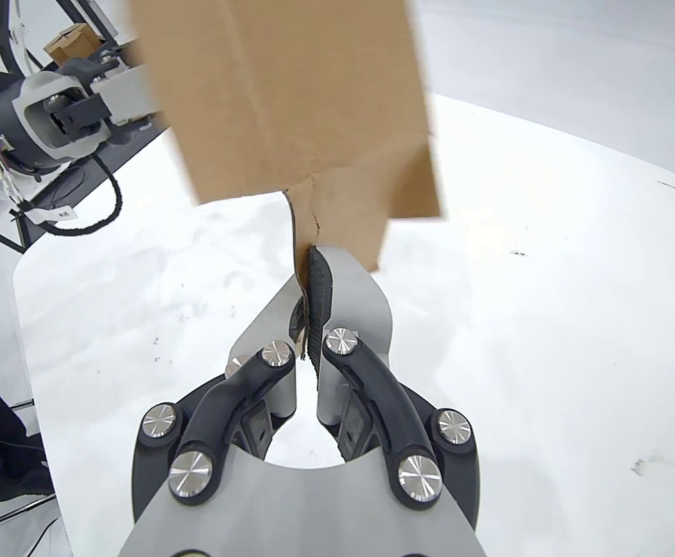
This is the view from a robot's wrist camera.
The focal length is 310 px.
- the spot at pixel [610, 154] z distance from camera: 27.4 centimeters
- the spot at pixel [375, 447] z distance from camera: 7.1 centimeters
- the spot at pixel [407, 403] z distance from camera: 7.5 centimeters
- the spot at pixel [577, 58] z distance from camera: 126.6 centimeters
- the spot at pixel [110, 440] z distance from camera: 27.9 centimeters
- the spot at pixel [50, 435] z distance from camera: 29.6 centimeters
